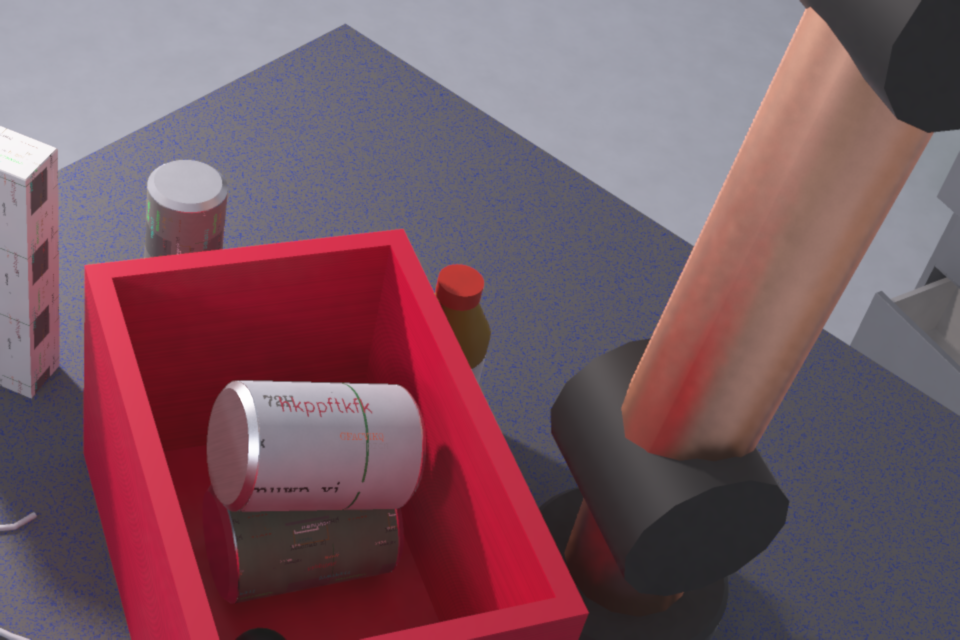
The can @ (x=315, y=446) lies at roughly 87.9 cm from the camera.
Of the pair the surface at (x=193, y=433) and the surface at (x=714, y=25), the one farther out is the surface at (x=714, y=25).
The photo places the surface at (x=523, y=364) at a depth of 117.5 cm.
The distance of the surface at (x=379, y=376) from the can @ (x=315, y=446) is about 16.9 cm.
The vector from the surface at (x=523, y=364) to the surface at (x=193, y=433) has a length of 26.0 cm.
The distance between the lens and the surface at (x=449, y=518) is 95.2 cm.
Measured in 3D, the distance from the surface at (x=352, y=361) to the surface at (x=199, y=454) is 12.0 cm.
In this image, the depth of the surface at (x=379, y=376) is roughly 104.3 cm.
